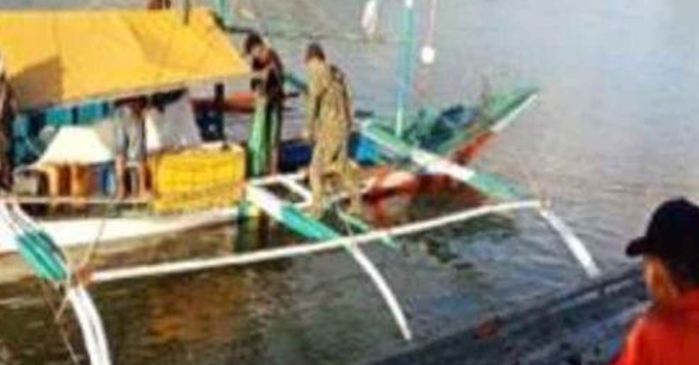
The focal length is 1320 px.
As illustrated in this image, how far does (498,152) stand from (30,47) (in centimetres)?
1089

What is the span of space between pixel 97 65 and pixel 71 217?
1892 millimetres

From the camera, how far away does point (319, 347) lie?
1385cm

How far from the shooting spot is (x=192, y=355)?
43.3 ft

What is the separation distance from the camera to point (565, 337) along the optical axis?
9.60 metres

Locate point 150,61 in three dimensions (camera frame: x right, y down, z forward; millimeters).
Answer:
(-2407, -1463, 15812)

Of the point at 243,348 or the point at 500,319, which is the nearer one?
the point at 500,319

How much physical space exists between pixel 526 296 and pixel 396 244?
6.06 ft

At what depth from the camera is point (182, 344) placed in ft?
44.2

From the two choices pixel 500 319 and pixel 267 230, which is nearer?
pixel 500 319

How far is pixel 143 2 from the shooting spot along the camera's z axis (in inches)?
1358

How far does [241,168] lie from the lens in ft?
52.2

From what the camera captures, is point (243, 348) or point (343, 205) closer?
point (243, 348)

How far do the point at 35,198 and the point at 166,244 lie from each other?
231 centimetres

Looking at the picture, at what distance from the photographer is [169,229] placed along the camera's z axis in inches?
639

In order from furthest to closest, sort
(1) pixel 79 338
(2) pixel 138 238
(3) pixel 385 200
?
(3) pixel 385 200
(2) pixel 138 238
(1) pixel 79 338

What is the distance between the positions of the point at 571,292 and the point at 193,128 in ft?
24.0

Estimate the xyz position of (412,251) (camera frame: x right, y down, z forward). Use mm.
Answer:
(825, 908, 17353)

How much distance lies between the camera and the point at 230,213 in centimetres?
1661

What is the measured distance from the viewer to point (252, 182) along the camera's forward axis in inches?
628

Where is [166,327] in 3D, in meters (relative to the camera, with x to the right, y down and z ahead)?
(-1.93, 1.53, 13.89)

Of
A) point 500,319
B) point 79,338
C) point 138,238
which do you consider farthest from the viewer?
point 138,238

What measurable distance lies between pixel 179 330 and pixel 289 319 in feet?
4.31
